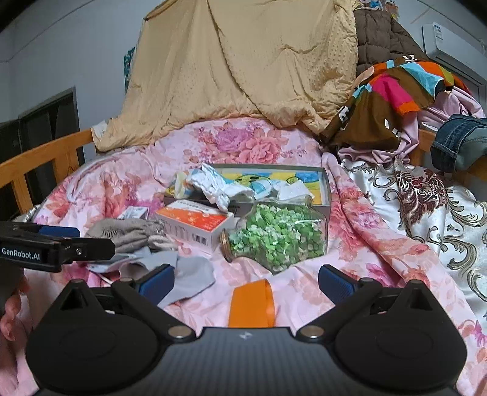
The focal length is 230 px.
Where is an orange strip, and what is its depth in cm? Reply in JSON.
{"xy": [253, 302], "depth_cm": 21.1}
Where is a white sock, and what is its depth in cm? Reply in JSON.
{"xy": [213, 189], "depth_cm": 39.3}
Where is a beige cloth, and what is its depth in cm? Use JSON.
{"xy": [128, 233], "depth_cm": 28.5}
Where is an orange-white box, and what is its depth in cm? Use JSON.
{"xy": [195, 225], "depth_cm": 35.3}
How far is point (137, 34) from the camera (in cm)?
95.6
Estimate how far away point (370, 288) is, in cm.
7.9
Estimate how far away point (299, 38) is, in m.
0.835
